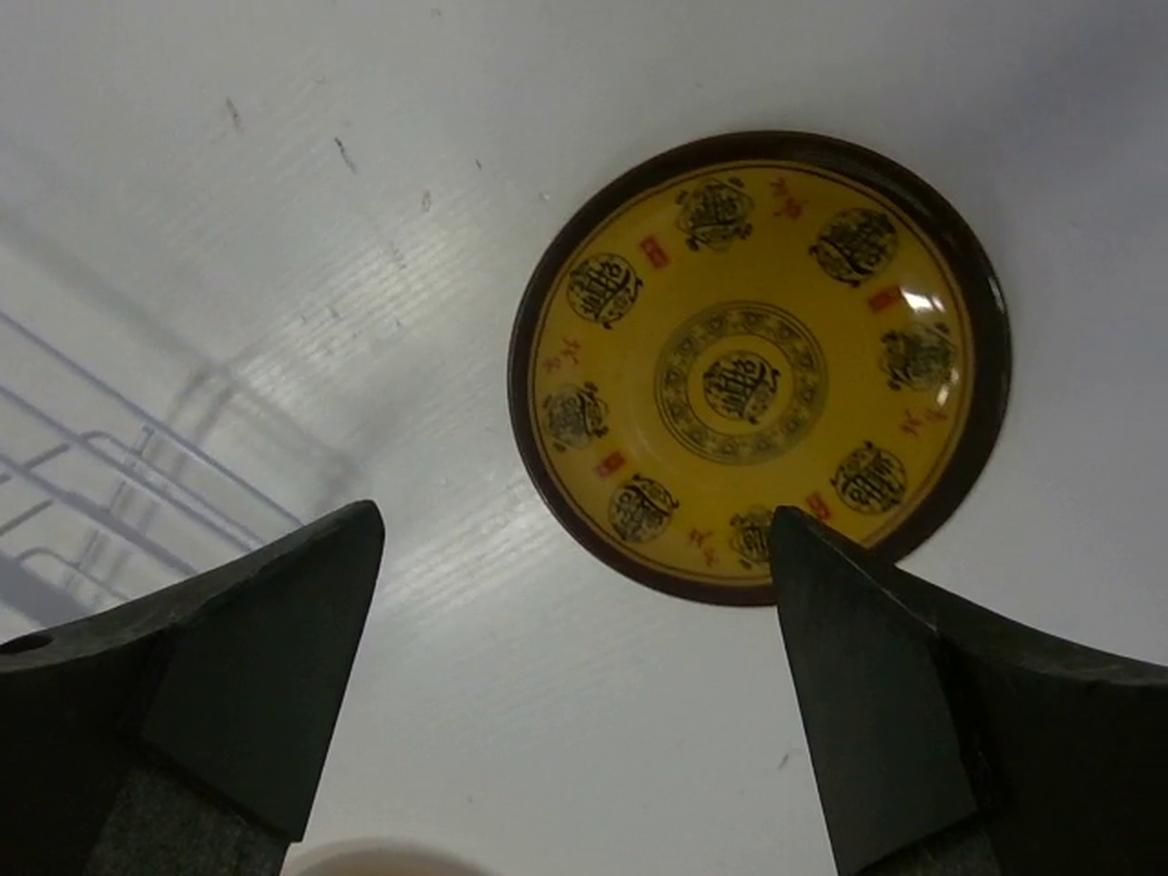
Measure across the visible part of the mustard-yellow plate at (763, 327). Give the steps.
Real size ≈ 14.9 cm
Edges: (521, 447), (994, 280)
Size in pixels = √((994 − 521)² + (447 − 280)²) = 502 px
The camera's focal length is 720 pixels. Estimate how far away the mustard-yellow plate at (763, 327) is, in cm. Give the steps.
Distance = focal length × real size / size in pixels = 720 × 14.9 / 502 = 21.4 cm
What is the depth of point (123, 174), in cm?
22.3
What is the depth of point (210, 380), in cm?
24.6
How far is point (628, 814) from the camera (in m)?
0.30
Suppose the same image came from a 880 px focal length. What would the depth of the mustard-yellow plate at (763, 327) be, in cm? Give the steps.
Distance = focal length × real size / size in pixels = 880 × 14.9 / 502 = 26.1 cm
